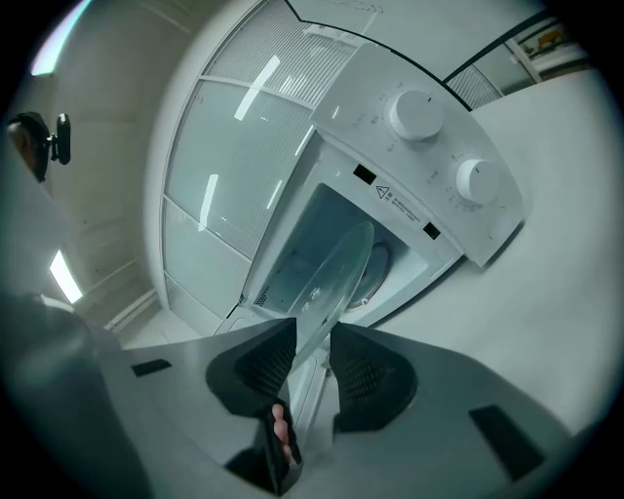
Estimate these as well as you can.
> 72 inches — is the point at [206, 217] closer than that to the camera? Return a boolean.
True
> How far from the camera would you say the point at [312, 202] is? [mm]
168 millimeters
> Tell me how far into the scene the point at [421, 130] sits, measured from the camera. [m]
0.075 meters
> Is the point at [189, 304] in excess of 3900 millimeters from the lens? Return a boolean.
False
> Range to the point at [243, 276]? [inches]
47.8 inches
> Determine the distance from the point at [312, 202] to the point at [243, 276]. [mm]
1249 millimeters
